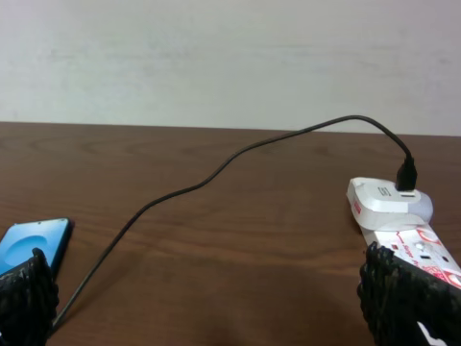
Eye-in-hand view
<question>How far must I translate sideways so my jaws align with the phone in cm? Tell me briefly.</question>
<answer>Maybe 18.4cm to the left.</answer>
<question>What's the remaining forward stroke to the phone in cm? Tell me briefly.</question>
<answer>Looks like 22.2cm.</answer>
